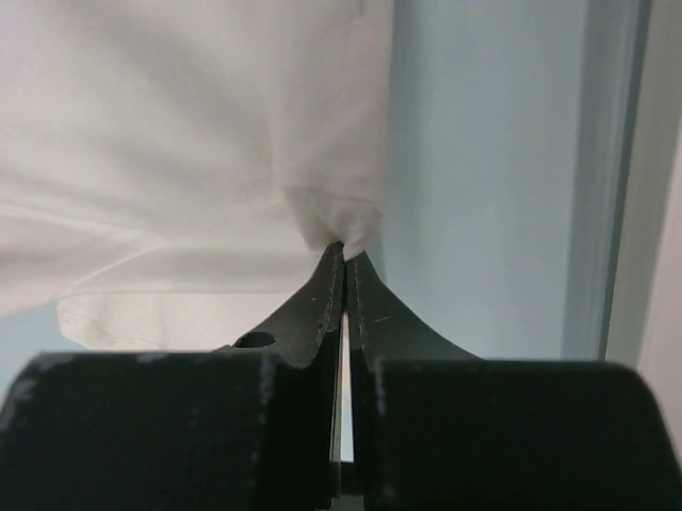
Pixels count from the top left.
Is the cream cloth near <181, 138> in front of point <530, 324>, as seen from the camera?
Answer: yep
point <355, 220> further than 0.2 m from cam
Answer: nope
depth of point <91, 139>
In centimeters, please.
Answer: Roughly 15.9 cm.
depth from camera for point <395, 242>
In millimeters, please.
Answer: I'd say 180 mm.
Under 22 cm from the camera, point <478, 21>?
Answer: yep
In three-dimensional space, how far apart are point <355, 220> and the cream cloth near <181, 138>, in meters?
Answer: I'd say 0.073 m.
